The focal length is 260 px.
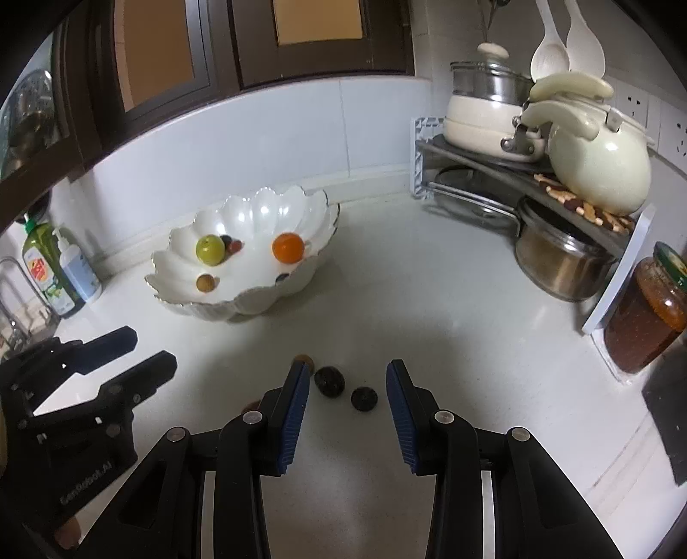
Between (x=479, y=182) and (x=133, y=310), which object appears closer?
(x=133, y=310)

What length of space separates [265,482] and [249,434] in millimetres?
155

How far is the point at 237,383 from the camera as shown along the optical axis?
24.1cm

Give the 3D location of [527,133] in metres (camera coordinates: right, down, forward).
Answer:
(0.245, -0.221, 0.247)

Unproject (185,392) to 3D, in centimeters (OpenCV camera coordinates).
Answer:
(-17.4, 10.4, 23.2)

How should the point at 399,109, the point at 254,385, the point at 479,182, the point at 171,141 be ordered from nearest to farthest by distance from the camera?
the point at 254,385
the point at 171,141
the point at 399,109
the point at 479,182

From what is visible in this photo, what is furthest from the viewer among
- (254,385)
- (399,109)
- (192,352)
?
(399,109)

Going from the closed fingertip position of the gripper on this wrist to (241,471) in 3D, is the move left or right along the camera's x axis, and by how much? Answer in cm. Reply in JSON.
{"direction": "left", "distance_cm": 2.8}

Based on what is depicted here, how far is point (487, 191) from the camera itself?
0.445 meters

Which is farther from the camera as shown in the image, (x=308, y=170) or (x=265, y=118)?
(x=308, y=170)

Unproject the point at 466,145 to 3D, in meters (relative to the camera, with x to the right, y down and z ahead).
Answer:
(0.172, -0.216, 0.310)

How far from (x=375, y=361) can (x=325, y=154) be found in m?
0.389

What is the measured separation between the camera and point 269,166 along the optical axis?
0.432 meters

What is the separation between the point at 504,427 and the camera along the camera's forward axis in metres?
0.182

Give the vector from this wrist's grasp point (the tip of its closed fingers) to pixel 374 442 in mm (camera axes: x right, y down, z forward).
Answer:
(20, 83, 63)

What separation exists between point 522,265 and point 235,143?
50.5 centimetres

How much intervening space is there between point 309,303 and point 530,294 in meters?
0.287

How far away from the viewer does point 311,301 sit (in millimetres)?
316

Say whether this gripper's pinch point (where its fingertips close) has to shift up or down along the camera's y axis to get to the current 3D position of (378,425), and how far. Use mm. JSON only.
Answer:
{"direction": "down", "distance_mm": 72}

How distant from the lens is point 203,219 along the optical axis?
1.309ft

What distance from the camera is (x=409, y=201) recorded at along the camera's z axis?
492 millimetres

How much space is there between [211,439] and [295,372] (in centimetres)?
4.7

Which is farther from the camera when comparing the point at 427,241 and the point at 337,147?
the point at 337,147

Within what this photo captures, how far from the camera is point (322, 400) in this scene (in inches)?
8.82

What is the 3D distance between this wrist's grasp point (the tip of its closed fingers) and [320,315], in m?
0.173

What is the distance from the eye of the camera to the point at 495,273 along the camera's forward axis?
0.324 meters

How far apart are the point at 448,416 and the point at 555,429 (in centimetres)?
20.3
